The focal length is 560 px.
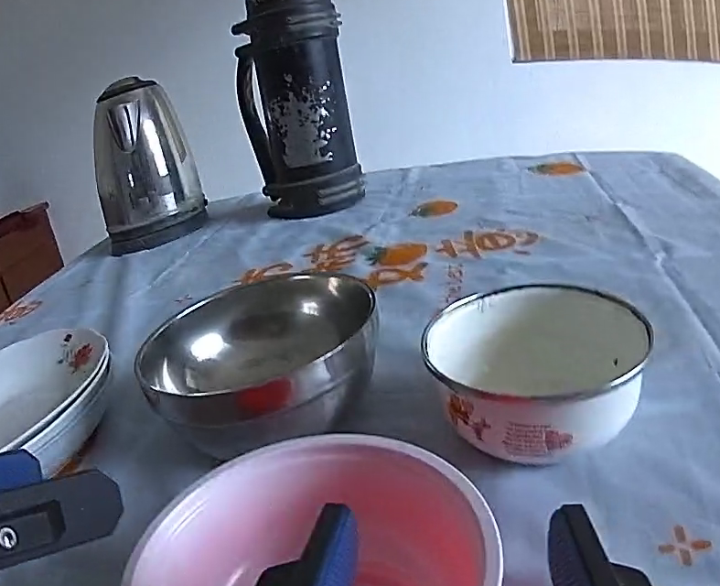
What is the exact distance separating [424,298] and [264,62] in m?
0.409

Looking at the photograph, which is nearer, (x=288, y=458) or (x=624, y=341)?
(x=288, y=458)

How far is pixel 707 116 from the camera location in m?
1.627

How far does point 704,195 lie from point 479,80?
1391mm

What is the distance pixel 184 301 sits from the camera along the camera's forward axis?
0.519 meters

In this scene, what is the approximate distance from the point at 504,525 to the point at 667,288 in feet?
0.808

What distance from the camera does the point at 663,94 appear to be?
165.0cm

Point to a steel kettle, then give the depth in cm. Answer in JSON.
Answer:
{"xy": [145, 165], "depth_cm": 74.9}

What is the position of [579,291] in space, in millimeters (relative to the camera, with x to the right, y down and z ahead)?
(112, -2, 274)

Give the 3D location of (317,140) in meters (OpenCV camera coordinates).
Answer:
(-0.056, -0.188, 0.676)

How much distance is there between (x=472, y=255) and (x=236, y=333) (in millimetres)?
235

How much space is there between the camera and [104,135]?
0.726 meters

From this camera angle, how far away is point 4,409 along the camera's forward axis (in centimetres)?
37.3

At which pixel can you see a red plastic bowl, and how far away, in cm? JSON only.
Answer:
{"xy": [422, 567], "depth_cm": 17.3}

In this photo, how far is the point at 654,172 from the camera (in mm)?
672

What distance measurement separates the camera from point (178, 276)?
0.598m

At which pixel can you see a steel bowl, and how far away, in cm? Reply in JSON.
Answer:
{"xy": [259, 361], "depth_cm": 31.8}

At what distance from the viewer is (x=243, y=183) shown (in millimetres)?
2156

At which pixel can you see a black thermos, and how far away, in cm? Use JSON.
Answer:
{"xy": [301, 91], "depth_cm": 65.1}

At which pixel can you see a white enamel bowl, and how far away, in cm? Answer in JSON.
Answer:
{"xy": [534, 374], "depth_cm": 28.7}

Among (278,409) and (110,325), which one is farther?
(110,325)

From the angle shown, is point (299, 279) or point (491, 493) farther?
point (299, 279)
